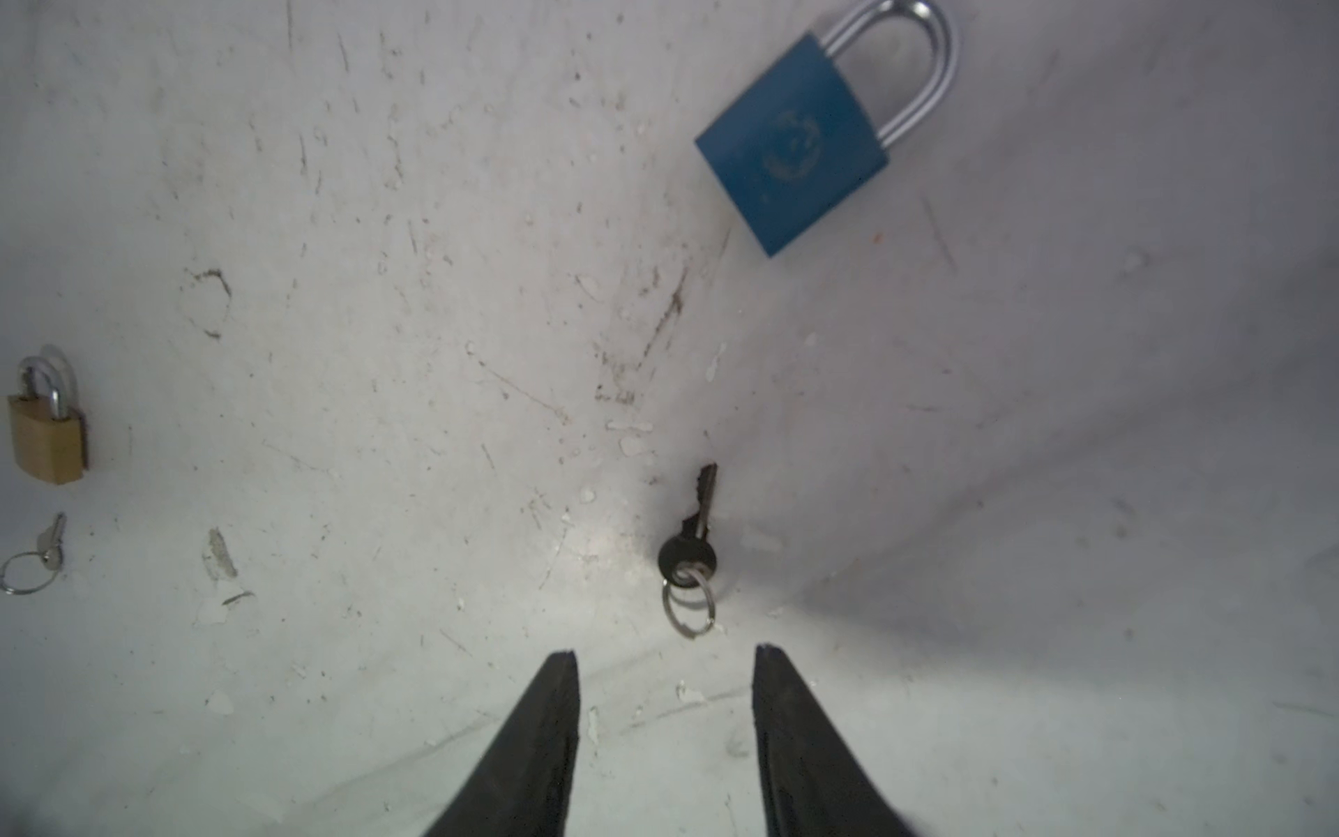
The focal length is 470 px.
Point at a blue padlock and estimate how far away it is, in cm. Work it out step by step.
Location: (797, 145)
Edge pixels: (786, 50), (883, 168)
Size in the image = √((883 − 786)² + (168 − 50)²) = 153 px
True size ≈ 2.5 cm
Depth = focal length × true size / size in the image = 470 × 2.5 / 153 = 7.7 cm
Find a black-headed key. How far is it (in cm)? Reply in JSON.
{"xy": [692, 532], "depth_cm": 11.2}
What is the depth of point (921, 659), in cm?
10.4
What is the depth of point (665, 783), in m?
0.132
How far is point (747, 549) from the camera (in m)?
0.110
